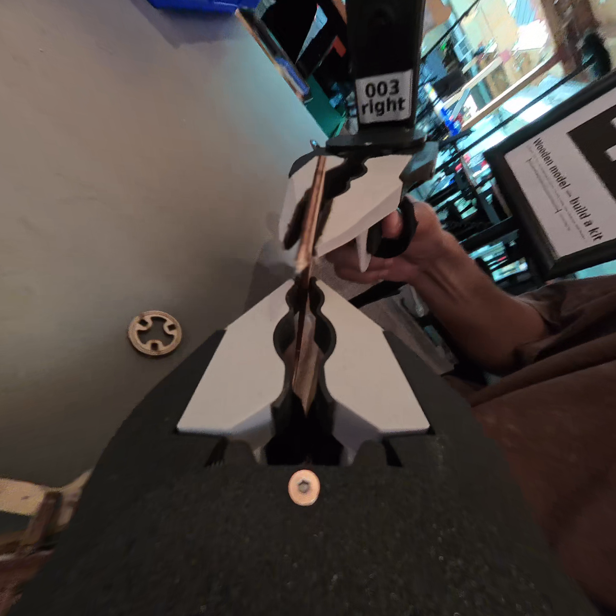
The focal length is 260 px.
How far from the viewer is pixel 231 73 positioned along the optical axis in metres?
0.31

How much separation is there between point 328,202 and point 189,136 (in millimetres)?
175

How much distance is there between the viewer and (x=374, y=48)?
0.17 metres

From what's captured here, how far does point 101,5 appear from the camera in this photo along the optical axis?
20.5 cm

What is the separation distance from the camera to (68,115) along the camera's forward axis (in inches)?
6.06

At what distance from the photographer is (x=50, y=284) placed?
0.389 ft

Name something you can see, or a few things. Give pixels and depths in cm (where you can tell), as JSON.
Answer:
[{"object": "thin wooden part sheet", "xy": [304, 363]}, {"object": "grey table", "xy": [116, 166], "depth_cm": 16.3}, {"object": "round wooden ring", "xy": [155, 338]}]

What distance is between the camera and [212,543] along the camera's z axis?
4.3cm

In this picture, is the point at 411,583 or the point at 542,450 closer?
the point at 411,583

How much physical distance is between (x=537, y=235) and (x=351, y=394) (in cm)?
44.0

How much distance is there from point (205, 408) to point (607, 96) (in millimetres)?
585

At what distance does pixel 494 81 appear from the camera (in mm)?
4515

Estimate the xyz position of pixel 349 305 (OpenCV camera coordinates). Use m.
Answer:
(0.018, -0.001, 0.110)

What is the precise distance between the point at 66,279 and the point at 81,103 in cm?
12.5

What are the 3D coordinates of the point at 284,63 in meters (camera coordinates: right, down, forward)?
(-0.112, -1.145, 1.208)

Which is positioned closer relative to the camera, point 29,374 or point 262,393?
point 262,393

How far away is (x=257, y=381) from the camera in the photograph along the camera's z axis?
0.251ft

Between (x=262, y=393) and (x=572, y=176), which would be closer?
(x=262, y=393)
